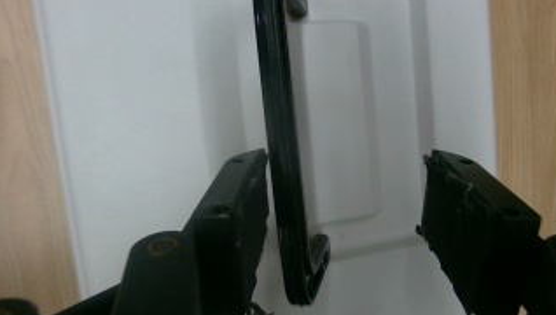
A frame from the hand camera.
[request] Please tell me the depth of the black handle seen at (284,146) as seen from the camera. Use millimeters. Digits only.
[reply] 103
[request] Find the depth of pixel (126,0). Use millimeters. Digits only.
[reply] 147
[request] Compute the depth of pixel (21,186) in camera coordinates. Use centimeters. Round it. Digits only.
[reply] 26
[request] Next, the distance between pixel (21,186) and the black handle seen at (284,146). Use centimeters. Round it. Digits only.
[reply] 23
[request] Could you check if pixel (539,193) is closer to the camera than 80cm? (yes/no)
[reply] Yes.
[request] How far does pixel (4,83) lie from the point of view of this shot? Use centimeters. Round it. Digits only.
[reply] 25
